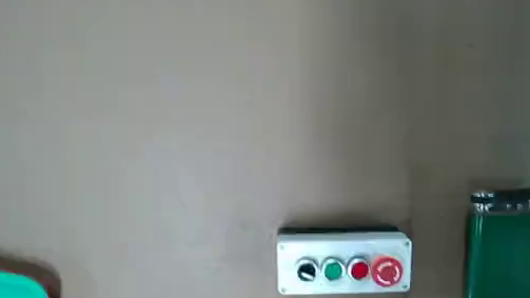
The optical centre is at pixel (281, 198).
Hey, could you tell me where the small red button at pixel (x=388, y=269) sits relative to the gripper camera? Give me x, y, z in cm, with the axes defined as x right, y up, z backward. 13.3, -8.7, -50.5
